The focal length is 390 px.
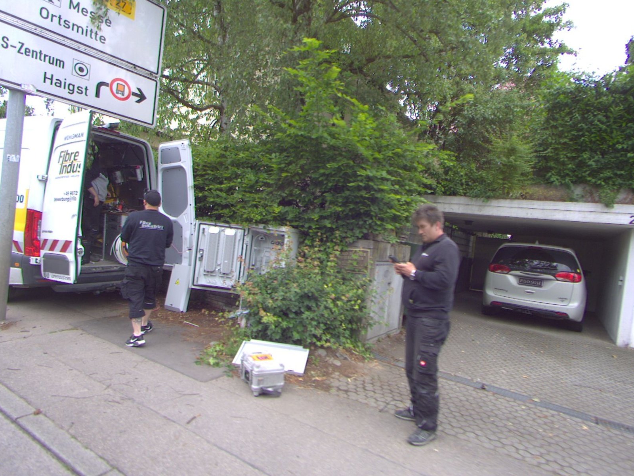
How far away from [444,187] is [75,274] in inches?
280

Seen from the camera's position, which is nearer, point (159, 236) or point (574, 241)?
point (159, 236)

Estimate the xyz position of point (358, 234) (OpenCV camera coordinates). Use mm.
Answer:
(545, -44, 5114)

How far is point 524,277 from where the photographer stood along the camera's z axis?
800cm

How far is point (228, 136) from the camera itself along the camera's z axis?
5984 mm

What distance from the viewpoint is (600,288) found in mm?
11321

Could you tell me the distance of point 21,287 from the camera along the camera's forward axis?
208 inches

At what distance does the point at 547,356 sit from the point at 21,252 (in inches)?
299

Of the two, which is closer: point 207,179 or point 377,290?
point 377,290

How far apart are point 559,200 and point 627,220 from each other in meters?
1.16

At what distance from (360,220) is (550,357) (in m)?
3.63

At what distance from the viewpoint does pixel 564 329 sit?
8285 mm

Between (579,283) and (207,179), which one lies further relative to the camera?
(579,283)

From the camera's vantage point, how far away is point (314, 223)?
5296mm

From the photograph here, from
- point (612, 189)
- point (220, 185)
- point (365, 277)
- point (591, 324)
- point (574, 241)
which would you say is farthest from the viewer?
point (574, 241)

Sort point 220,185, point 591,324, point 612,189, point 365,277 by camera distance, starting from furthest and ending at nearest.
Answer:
point 591,324
point 612,189
point 220,185
point 365,277

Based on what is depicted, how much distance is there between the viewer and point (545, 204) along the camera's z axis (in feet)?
24.8

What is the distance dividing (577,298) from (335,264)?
560cm

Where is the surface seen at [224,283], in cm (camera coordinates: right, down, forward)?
(-132, 63, 558)

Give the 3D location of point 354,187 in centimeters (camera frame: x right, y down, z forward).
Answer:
(47, -61, 492)

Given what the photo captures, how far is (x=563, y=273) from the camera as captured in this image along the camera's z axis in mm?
7626

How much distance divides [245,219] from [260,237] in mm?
338

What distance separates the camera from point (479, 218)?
894cm
